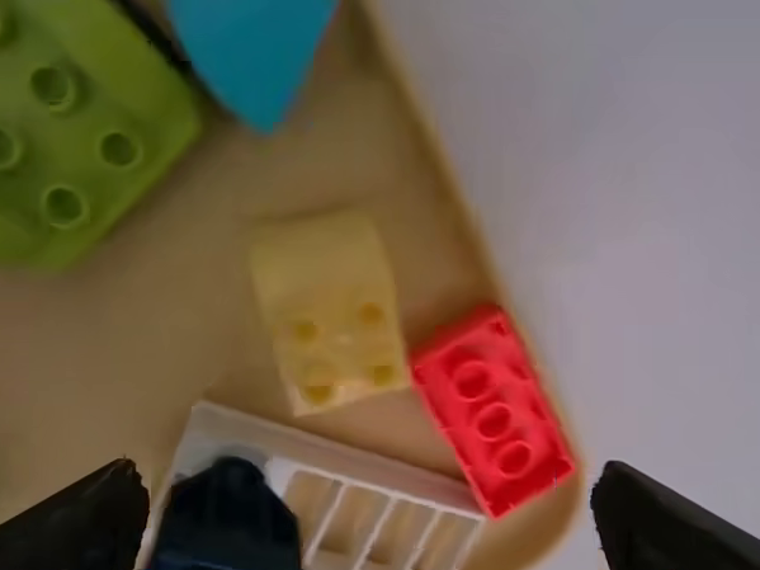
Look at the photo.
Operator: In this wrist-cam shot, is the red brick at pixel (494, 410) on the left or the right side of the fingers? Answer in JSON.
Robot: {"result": "right"}
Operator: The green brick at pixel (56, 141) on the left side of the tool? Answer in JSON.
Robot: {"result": true}
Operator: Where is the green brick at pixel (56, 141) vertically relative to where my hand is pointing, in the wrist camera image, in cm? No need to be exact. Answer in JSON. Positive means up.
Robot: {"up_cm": 6}
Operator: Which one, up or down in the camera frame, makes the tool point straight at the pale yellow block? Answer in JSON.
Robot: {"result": "up"}
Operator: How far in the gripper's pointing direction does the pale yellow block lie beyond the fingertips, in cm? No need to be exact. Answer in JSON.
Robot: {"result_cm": 5}
